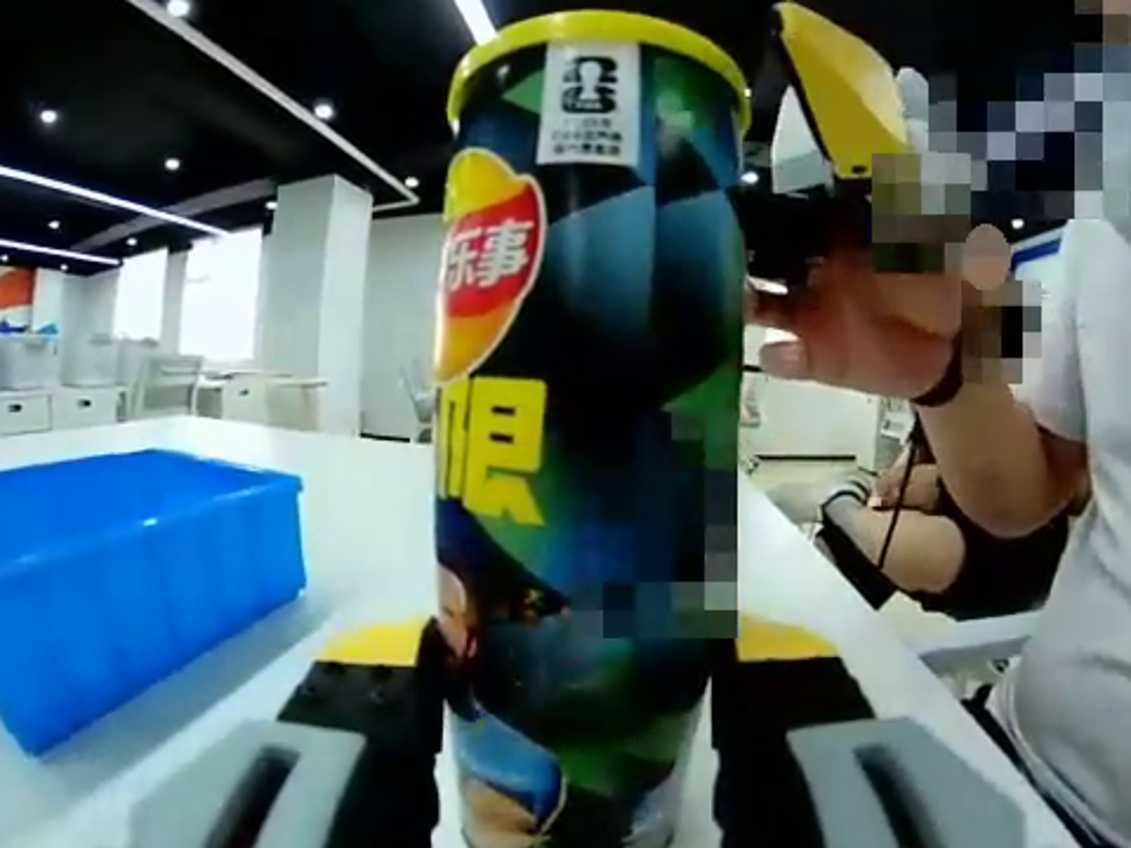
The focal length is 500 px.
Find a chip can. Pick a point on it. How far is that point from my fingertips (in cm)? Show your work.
Where the fingertips would meet: at (569, 574), depth ≈ 12.4 cm
Chip can: at (585, 444), depth ≈ 7.8 cm
Ahead = object depth - fingertip depth = 7.8 - 12.4 = -4.6 cm
Right of the fingertips ≈ 0.4 cm
Down from the fingertips ≈ -4.1 cm
Distance = sqrt(ahead^2 + right^2 + down^2) = sqrt((-4.6)^2 + 0.4^2 + (-4.1)^2) = 6.2 cm
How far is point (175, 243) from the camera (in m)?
4.611
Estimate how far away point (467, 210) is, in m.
0.085
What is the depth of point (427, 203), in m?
4.842
